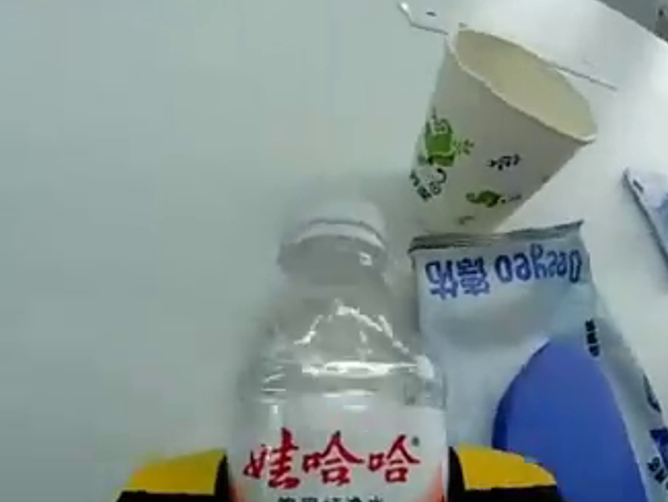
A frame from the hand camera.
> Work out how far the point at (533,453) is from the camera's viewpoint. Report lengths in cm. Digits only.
13.6
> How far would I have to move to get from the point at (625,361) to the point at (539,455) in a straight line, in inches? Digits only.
3.2
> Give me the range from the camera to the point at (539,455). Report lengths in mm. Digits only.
136
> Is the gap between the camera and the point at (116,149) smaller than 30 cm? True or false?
true
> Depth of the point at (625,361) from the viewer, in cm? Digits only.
17.4
